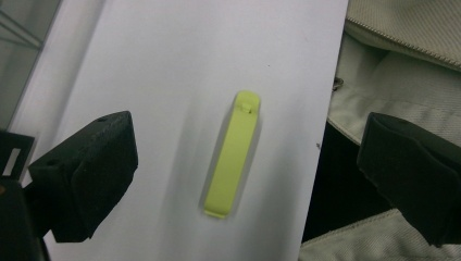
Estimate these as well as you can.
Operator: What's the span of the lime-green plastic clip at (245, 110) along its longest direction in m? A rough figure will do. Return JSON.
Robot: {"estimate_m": 0.07}
